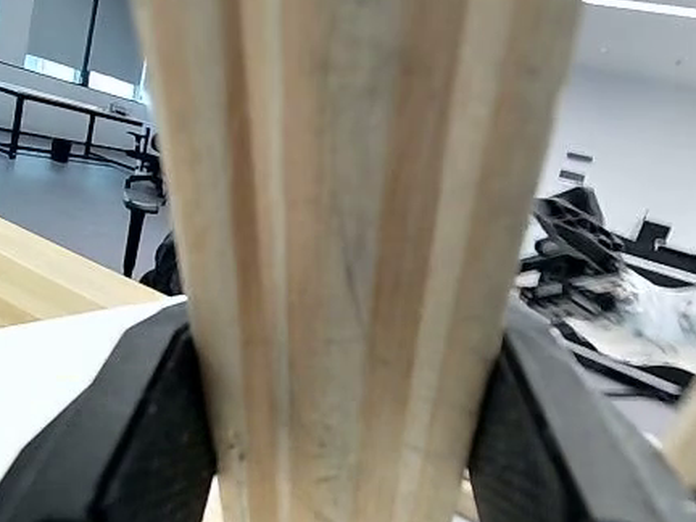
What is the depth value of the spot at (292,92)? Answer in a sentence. Relative to the camera, the spot at (292,92) sits at a depth of 5.5 centimeters.
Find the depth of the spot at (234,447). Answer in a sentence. From where the picture was taken, the spot at (234,447) is about 7.9 centimeters away.
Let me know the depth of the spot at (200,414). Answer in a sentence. Measured from the camera, the spot at (200,414) is 7.4 centimeters away.
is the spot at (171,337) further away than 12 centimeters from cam no
